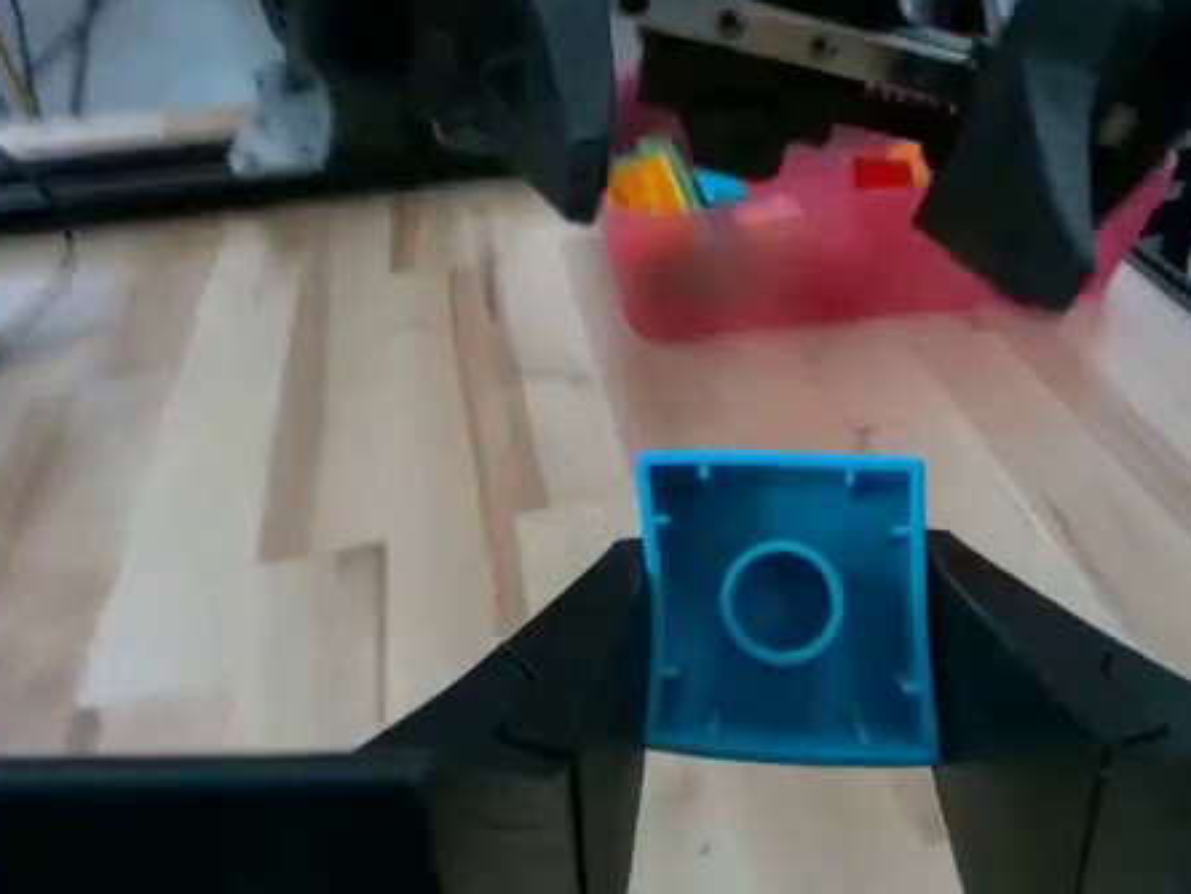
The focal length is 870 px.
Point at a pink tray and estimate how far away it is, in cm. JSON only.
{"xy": [855, 239], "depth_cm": 36.3}
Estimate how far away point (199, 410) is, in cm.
34.9
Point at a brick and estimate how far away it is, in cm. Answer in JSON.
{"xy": [788, 603], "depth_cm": 8.7}
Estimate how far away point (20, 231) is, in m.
0.45
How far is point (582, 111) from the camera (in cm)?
11.2
